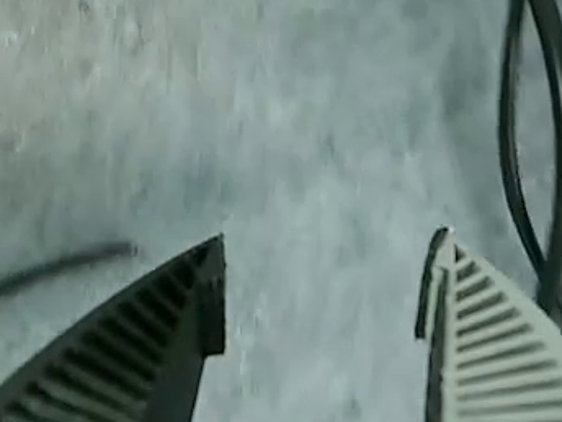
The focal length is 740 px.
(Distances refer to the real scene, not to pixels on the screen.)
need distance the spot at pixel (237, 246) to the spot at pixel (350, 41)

60 mm

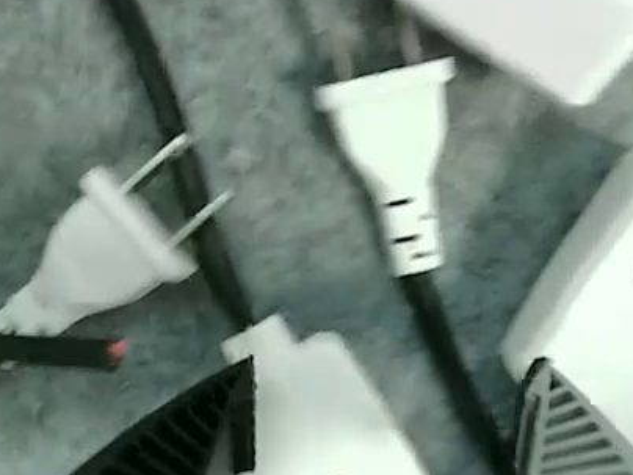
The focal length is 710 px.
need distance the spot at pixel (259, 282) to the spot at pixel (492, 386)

51 mm

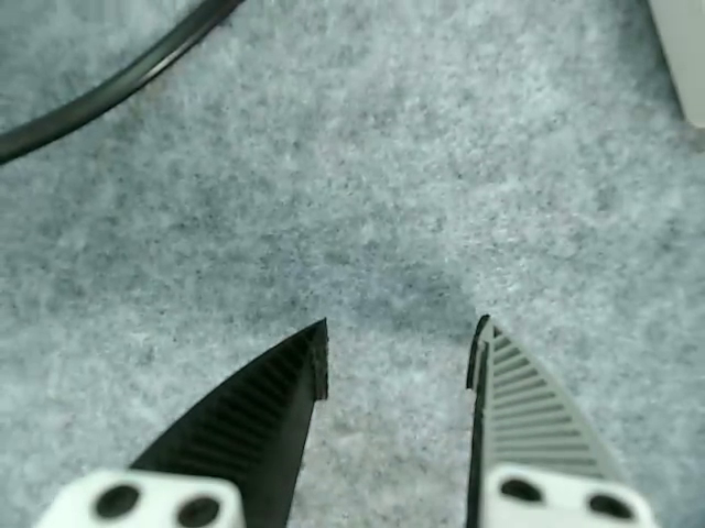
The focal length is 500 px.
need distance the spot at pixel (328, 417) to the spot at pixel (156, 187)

73 mm

